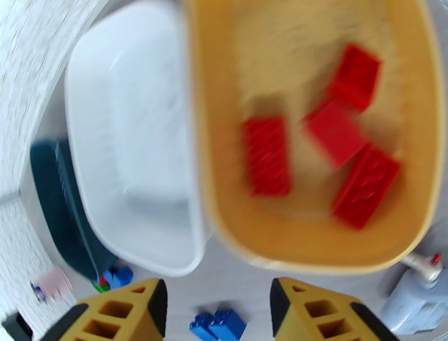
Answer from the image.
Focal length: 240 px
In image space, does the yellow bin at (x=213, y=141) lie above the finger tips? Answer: Yes.
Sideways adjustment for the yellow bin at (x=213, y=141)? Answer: 8 mm to the left to line up with the yellow bin at (x=213, y=141).
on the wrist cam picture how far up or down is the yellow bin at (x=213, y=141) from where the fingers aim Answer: Moving 31 mm up aligns it.
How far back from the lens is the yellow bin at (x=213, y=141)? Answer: Roughly 159 mm.
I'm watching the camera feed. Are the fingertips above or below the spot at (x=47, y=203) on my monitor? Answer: In the picture, the fingertips are below the spot at (x=47, y=203).
